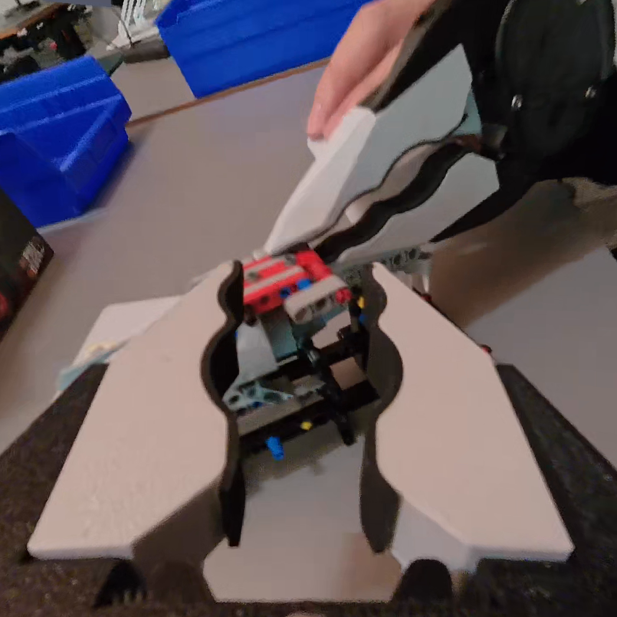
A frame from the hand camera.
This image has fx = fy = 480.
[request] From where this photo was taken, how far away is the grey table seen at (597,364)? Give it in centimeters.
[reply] Estimated at 22.3 centimeters.
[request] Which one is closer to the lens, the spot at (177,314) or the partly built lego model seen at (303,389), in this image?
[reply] Going with the spot at (177,314).
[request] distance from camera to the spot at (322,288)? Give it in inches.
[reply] The spot at (322,288) sits about 6.6 inches away.
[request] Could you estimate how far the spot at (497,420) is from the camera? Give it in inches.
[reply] Depth: 3.2 inches.
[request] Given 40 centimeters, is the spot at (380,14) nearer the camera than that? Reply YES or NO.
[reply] YES.
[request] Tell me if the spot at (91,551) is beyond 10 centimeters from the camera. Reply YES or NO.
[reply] NO.
